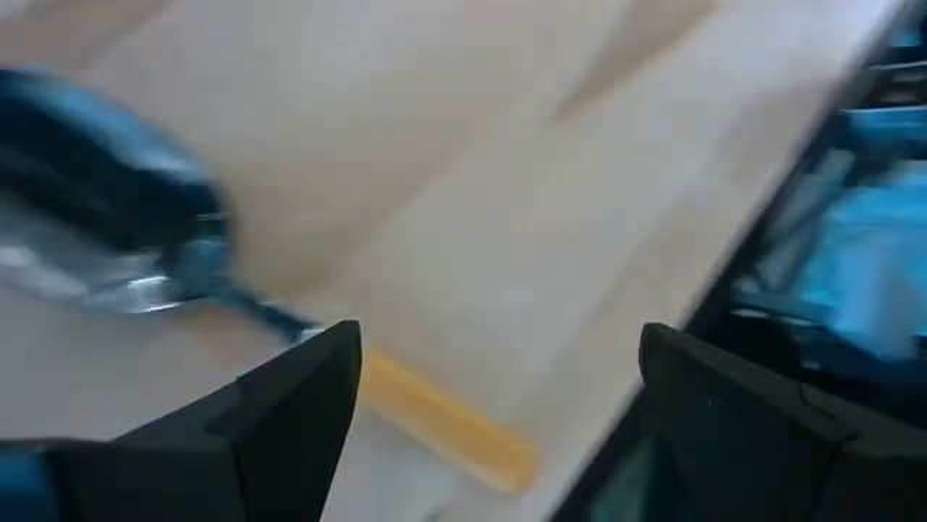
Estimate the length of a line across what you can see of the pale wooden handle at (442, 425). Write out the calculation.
Real size ≈ 1.9 cm
Edges: (430, 447), (458, 400)
Size in pixels = sqrt((458 - 430)^2 + (447 - 400)^2) = 55 px
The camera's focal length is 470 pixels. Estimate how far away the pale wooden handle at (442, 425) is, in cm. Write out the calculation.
Depth = focal length * real size / size in pixels = 470 * 1.9 / 55 = 16.2 cm
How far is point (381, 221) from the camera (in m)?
0.14
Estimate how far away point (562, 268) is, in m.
0.18
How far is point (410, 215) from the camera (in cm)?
14.8
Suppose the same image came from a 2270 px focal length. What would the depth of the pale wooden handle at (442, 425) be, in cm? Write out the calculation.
Depth = focal length * real size / size in pixels = 2270 * 1.9 / 55 = 78.4 cm
